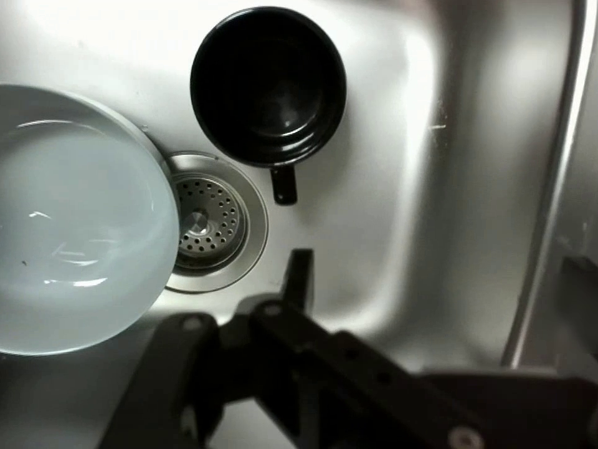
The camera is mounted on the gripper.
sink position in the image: x=569, y=125
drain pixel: x=207, y=217
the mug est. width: 0.087 metres.
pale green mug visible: No.
